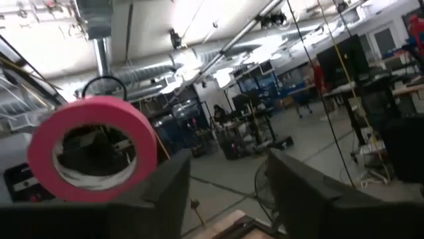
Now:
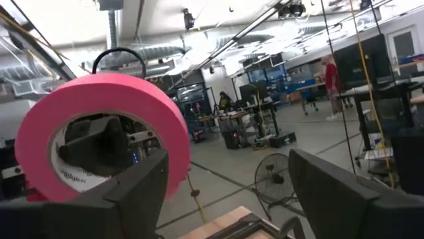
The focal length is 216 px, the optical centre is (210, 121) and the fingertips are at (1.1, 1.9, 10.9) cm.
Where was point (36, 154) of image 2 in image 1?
[42, 160]
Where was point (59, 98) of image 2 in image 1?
[56, 118]
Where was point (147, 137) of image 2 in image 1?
[128, 144]
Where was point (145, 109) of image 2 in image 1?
[122, 122]
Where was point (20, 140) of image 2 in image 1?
[30, 150]
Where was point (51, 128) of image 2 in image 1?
[52, 141]
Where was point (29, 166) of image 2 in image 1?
[39, 170]
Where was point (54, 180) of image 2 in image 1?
[56, 179]
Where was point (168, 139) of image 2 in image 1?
[142, 145]
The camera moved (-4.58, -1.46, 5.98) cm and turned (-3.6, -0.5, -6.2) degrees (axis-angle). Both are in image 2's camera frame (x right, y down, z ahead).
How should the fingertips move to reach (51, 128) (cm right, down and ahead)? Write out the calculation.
Match in image 1: (52, 141)
Lens distortion: small
Without the rotation = (52, 141) rotated by (3.6, 0.5, 6.2) degrees = (55, 110)
Disparity in y = 110 - 128 = -18 px
Pixels from centre = 110 - 121 = -11 px
Depth = (focal length * move down - pixels from centre * move ahead) / disparity = (216 * (-1.46) - (-11) * 5.98) / (-18) = (-315.36 - (-65.78)) / (-18) = -249.58 / (-18) = 13.9 cm
Right of the camera ≈ -10.4 cm
Down from the camera ≈ 0.5 cm
Offset = (right, down, depth) - fingertips = (-10.4, 0.5, 13.9) - (1.1, 1.9, 10.9) = (-11.5, -1.4, 3.0) cm
If I closed now, would that point be between the fingertips? no
